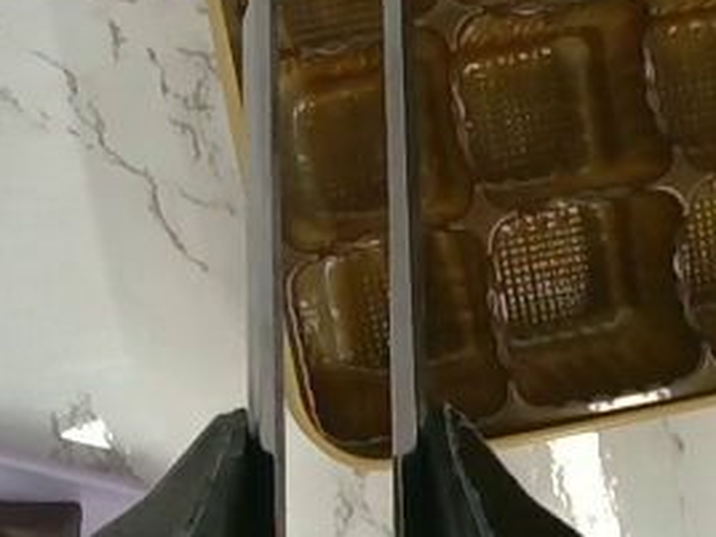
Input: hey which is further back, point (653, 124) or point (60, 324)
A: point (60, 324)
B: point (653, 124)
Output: A
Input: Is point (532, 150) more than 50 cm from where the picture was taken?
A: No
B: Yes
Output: A
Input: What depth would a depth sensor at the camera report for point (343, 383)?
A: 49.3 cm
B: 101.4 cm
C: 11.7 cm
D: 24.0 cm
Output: D
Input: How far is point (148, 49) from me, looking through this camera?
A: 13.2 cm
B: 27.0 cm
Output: B
